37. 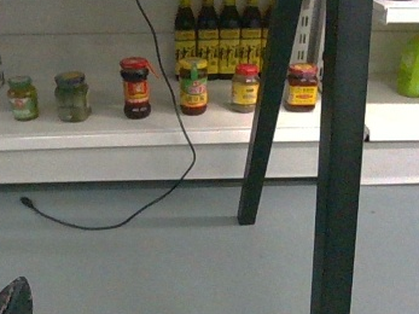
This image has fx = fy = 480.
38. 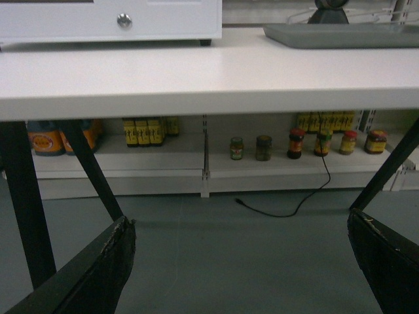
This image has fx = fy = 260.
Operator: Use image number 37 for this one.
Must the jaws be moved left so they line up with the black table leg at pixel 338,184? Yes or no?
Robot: No.
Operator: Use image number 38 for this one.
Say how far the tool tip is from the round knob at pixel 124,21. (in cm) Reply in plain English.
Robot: 39.8 cm, roughly.
